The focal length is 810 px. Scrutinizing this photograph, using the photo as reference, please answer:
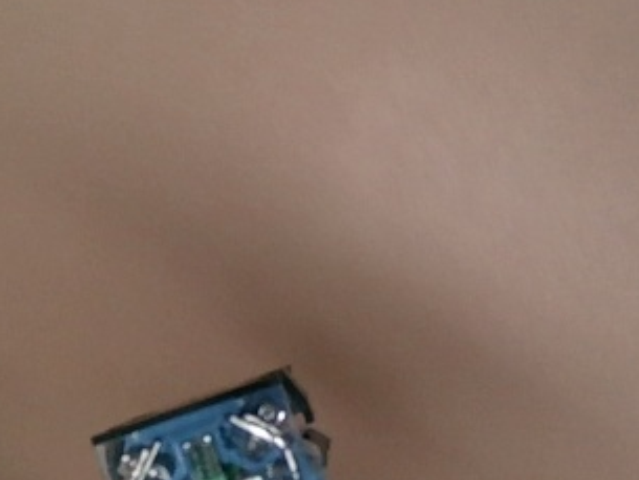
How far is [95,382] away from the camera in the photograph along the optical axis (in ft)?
1.359

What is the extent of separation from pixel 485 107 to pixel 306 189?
0.306 feet

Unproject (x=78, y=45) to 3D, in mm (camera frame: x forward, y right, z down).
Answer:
(408, -119, -96)

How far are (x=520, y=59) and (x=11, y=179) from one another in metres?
0.258

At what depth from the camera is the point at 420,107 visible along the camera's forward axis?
1.278ft

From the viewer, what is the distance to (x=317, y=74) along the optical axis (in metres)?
0.394

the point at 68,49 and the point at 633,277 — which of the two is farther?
the point at 68,49

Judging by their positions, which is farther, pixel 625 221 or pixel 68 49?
pixel 68 49

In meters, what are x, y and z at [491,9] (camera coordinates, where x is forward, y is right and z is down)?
(0.384, 0.080, -0.108)

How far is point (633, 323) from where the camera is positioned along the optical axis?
38.2 cm

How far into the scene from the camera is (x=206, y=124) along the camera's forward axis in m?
0.402

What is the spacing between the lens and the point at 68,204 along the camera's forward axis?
412 mm

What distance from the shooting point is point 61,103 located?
0.410 m

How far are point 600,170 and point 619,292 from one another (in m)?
0.058

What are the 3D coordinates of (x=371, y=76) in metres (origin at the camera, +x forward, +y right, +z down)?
(0.391, 0.025, -0.078)

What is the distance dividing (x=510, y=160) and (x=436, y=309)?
0.079m

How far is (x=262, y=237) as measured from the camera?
401 millimetres

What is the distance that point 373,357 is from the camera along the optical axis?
397 mm

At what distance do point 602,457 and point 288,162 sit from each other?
0.209 m

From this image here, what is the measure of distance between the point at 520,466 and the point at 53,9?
32.3 cm
